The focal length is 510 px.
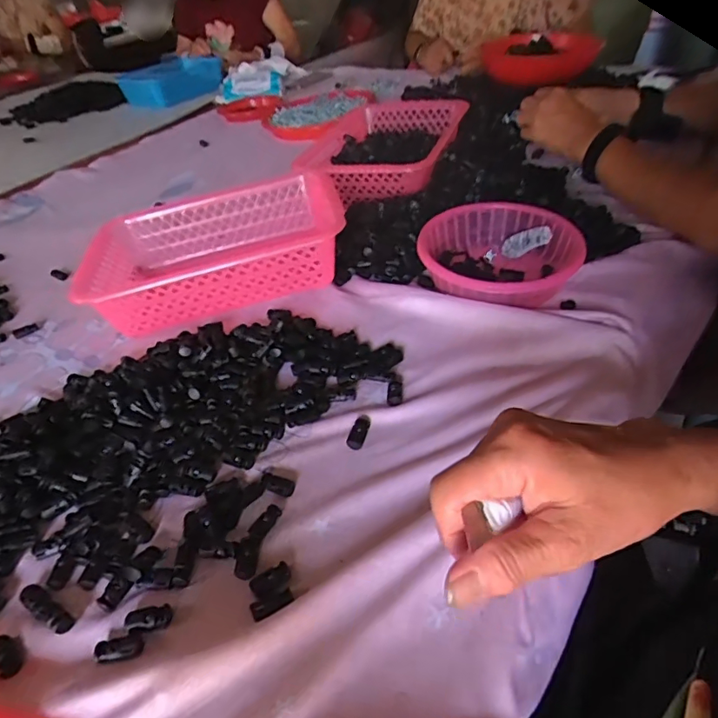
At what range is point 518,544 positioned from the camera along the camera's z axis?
0.754 ft

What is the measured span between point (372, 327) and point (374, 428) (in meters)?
0.133

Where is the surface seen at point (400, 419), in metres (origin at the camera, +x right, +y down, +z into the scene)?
(0.035, 0.052, 0.441)

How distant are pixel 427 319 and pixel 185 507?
287 mm

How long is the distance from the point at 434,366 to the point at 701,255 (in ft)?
1.112

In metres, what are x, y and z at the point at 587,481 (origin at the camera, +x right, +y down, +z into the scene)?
(0.105, 0.057, 0.236)

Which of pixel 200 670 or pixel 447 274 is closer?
pixel 200 670

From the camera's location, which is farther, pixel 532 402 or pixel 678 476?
pixel 532 402

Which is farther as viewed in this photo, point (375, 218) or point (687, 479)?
point (375, 218)

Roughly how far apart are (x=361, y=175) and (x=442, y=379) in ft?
1.169

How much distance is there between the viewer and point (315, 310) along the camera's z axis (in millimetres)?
566

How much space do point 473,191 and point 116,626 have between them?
1.914 feet

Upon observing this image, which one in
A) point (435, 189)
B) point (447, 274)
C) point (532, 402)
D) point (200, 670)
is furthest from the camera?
point (435, 189)

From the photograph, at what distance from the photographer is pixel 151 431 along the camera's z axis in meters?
0.463

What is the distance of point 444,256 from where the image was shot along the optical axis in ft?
1.976

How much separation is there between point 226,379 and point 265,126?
2.400ft

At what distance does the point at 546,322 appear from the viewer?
486 mm

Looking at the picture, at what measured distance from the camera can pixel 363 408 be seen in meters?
0.457

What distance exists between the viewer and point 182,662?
0.309m

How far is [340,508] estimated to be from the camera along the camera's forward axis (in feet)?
1.260

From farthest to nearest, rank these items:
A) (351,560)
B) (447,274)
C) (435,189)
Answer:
(435,189)
(447,274)
(351,560)

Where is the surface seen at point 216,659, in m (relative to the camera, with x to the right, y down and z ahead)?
(-0.085, 0.180, 0.308)

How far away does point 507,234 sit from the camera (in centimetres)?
60.2
